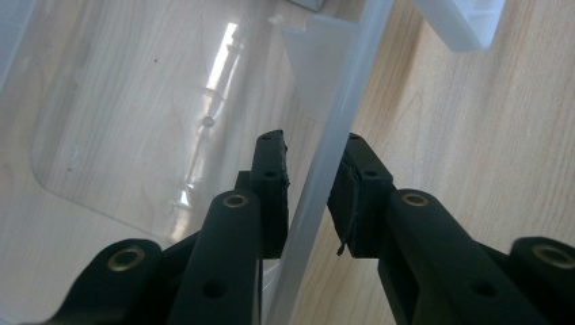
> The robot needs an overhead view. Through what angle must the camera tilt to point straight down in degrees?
Around 8 degrees.
